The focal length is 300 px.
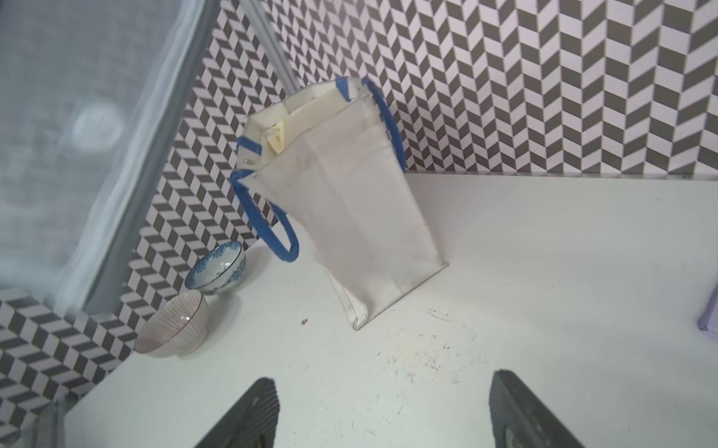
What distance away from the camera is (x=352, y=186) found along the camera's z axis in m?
0.340

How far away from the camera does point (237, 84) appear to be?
2.285ft

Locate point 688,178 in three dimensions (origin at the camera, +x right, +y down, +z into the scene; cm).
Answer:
(40.8, -5.3, 36.3)

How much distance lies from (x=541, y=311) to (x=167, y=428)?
0.347 m

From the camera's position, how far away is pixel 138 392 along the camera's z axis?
1.581 feet

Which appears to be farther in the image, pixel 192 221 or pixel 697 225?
pixel 192 221

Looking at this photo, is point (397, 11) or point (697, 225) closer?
point (697, 225)

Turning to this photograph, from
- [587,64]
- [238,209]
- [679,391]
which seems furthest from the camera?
[238,209]

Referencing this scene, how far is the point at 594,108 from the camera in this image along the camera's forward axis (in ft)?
1.271

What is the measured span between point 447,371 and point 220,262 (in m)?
0.482

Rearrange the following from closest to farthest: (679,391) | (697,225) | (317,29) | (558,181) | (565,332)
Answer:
(679,391)
(565,332)
(697,225)
(558,181)
(317,29)

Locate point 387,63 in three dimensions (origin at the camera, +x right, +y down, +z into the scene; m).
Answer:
(0.055, -0.278, 0.554)

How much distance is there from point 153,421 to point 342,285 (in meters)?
0.326

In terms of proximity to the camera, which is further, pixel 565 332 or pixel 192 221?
pixel 192 221

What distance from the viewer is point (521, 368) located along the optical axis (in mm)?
284

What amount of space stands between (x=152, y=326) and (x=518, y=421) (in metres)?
0.596

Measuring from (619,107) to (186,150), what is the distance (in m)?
0.743

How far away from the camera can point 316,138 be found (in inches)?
12.31

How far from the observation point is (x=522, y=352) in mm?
295

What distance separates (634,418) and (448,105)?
1.472 ft

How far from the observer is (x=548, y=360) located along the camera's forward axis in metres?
0.280

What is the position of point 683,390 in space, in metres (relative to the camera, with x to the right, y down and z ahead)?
(0.249, 0.119, 0.226)

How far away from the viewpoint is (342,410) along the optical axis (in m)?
0.326
